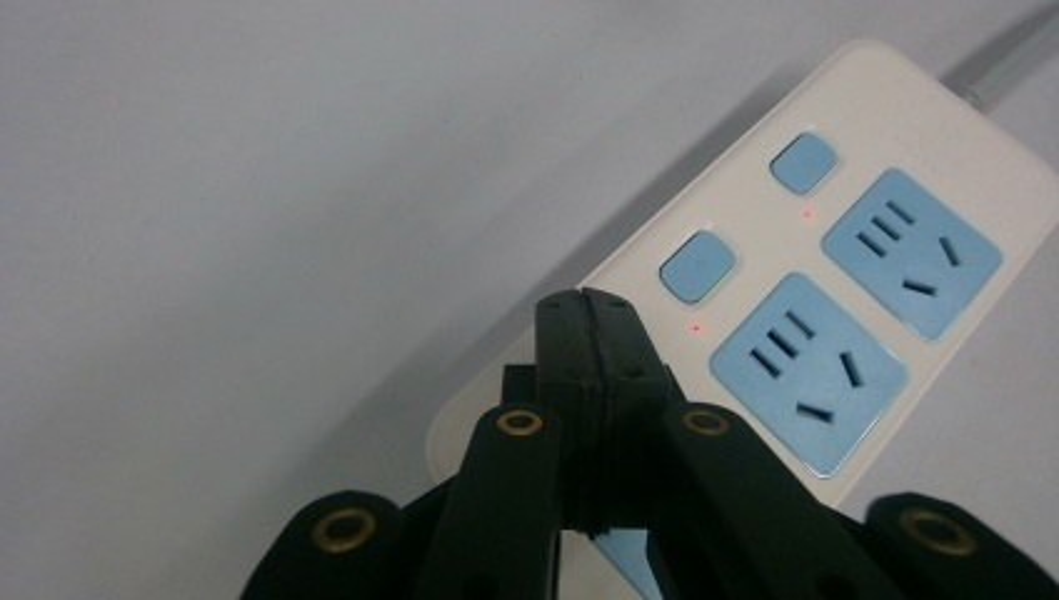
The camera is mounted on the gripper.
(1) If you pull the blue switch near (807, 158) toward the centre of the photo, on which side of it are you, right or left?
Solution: Left.
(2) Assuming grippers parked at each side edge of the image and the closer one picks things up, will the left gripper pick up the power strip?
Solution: No.
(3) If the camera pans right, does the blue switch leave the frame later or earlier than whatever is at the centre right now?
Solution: Later.
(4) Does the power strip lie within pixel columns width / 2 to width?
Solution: Yes.
